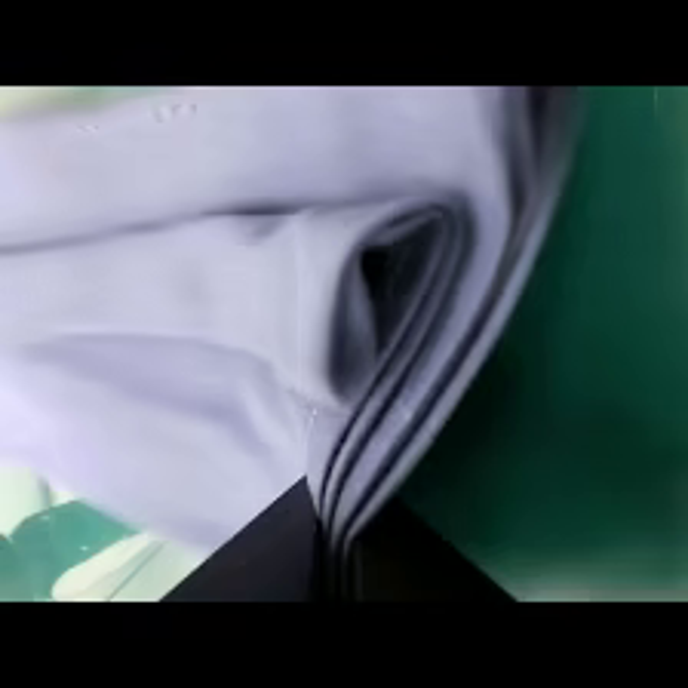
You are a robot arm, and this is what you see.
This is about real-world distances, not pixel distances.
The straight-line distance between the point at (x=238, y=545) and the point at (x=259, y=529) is 0.7 centimeters.
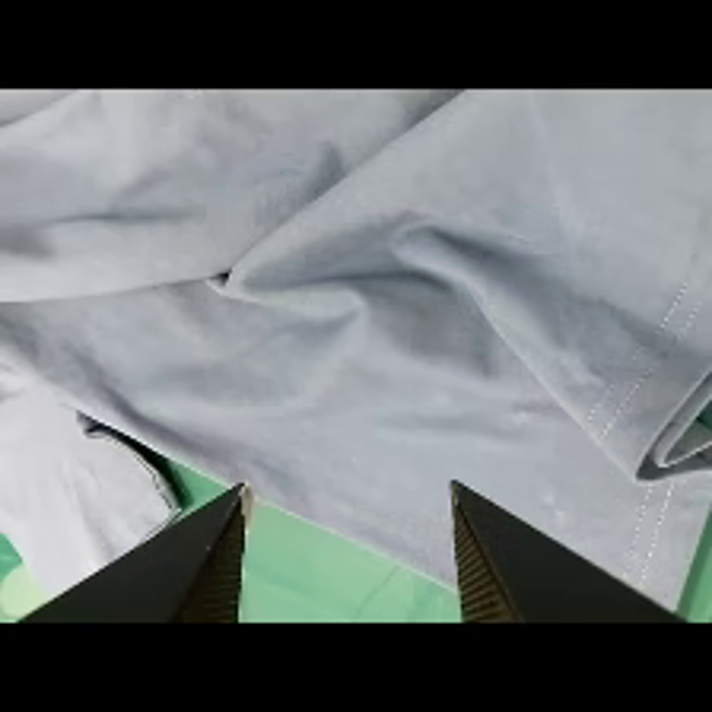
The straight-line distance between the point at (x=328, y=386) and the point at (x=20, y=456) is 25.2 centimeters.
